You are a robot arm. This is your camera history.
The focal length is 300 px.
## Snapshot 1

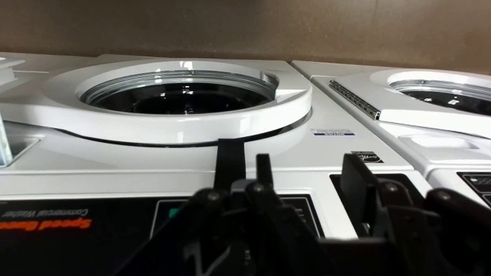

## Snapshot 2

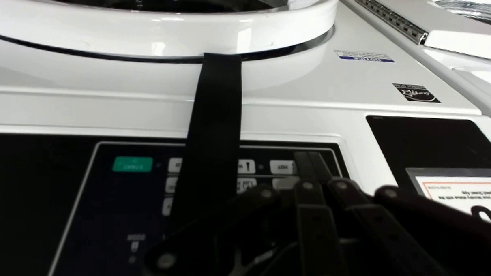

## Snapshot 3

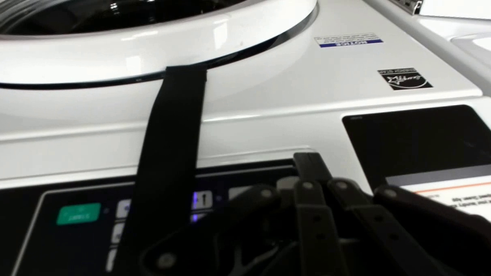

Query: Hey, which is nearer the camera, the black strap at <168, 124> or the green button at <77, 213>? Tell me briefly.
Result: the green button
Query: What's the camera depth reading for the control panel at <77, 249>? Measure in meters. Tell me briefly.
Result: Looks like 0.166 m.
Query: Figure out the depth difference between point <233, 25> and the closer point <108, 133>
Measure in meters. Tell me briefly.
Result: Approximately 0.069 m.
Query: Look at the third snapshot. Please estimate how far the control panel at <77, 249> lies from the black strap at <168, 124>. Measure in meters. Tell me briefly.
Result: ~0.097 m
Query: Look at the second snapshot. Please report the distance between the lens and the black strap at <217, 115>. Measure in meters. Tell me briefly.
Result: 0.226 m, roughly.
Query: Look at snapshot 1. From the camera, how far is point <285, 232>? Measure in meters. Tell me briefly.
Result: Approximately 0.090 m.
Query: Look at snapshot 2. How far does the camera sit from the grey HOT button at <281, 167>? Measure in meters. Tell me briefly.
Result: Estimated at 0.204 m.
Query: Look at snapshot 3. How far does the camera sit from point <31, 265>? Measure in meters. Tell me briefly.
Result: About 0.161 m.
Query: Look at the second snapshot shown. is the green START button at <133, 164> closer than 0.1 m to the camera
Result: No.
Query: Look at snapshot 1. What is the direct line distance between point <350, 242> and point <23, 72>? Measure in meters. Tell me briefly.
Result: Roughly 0.967 m in a straight line.
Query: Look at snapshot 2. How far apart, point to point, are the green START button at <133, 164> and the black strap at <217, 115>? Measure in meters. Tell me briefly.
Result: About 0.070 m apart.
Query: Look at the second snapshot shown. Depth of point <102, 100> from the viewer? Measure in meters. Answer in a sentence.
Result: I'd estimate 0.234 m.
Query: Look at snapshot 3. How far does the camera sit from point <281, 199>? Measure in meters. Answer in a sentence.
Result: That's 0.125 m.
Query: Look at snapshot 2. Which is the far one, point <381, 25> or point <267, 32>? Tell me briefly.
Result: Point <381, 25>, I'd say.
